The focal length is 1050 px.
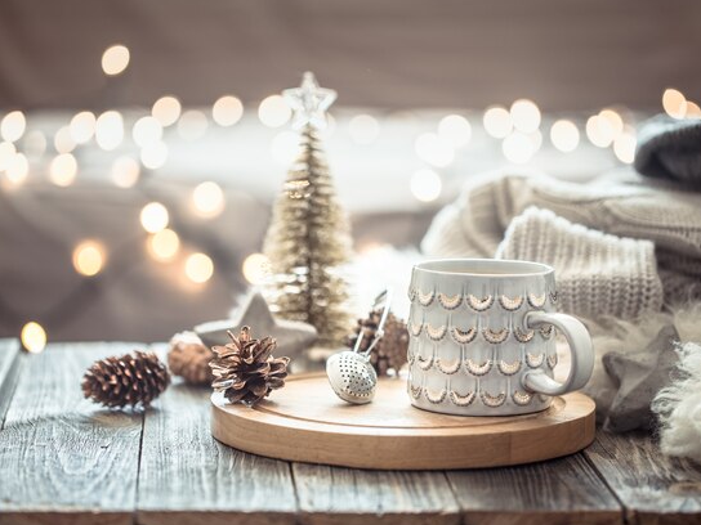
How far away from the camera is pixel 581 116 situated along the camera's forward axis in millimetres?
1779

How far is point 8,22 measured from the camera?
1.68 metres

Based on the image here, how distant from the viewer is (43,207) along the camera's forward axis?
1.68 meters

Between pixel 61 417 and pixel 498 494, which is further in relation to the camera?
pixel 61 417

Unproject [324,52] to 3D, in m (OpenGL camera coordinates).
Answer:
(-0.04, 0.35, -1.73)

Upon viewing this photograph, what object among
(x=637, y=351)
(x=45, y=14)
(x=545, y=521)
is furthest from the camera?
(x=45, y=14)

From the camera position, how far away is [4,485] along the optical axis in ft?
2.42

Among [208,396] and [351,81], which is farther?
[351,81]

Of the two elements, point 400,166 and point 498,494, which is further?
point 400,166

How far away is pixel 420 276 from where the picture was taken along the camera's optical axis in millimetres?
842

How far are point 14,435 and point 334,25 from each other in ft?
3.39

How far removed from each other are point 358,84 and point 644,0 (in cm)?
49

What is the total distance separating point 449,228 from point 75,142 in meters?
0.82

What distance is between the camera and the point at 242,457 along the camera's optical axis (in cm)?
81

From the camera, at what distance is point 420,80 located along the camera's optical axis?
174 cm

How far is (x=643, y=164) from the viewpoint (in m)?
1.11

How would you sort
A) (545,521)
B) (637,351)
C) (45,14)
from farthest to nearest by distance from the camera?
(45,14) → (637,351) → (545,521)

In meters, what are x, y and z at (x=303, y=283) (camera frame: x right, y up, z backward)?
(-0.05, -0.02, -1.13)

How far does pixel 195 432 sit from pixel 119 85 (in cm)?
97

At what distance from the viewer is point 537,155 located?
1771 mm

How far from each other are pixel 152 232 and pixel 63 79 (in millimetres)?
288

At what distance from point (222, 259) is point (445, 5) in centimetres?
56

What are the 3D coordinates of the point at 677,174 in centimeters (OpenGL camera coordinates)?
(33, 9, -108)
